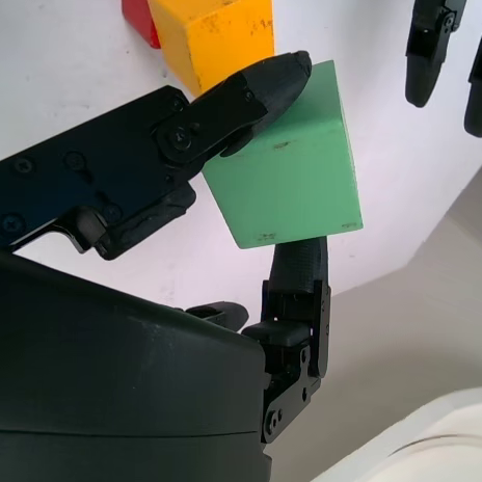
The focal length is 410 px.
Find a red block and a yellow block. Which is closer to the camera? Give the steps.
Red block: at (131, 9), depth ≈ 24.4 cm
Yellow block: at (214, 31), depth ≈ 19.3 cm
Comparison: 19.3 < 24.4
Closer to the camera: yellow block
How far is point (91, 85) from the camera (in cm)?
28.4
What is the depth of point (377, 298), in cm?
118.9
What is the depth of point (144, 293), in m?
0.50
